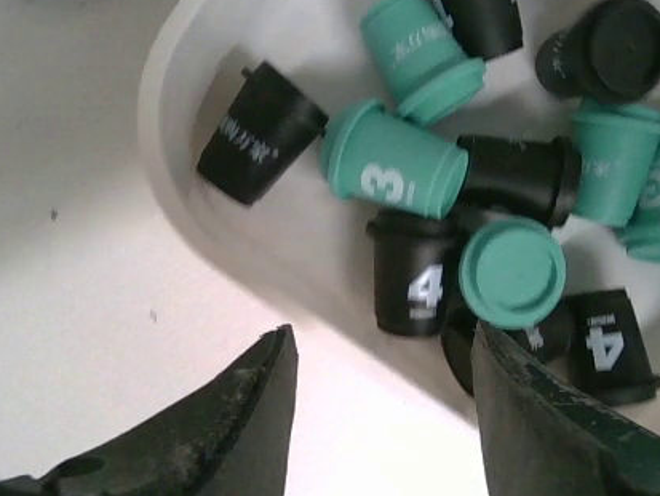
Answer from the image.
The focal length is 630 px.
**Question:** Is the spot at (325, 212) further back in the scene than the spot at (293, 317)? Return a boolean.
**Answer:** True

